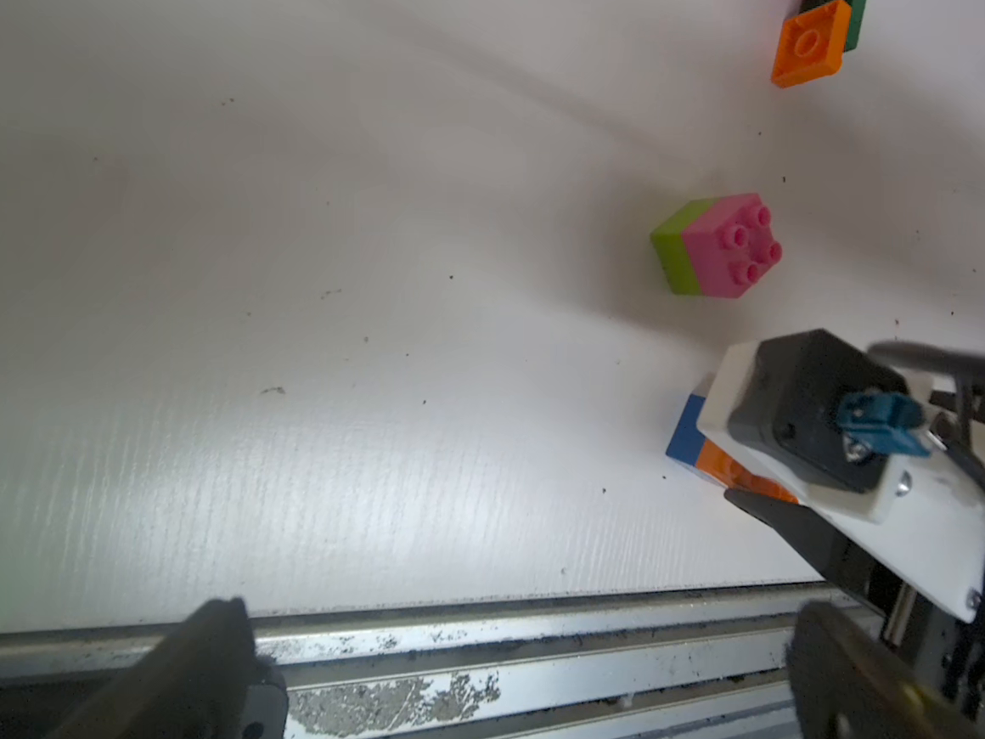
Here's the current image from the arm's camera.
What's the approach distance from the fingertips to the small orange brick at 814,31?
24.3 centimeters
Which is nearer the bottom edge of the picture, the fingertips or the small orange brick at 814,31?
the fingertips
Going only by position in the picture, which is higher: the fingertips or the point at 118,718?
the fingertips
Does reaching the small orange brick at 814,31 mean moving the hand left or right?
right
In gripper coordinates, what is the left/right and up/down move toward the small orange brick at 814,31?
right 14.6 centimeters; up 7.6 centimeters
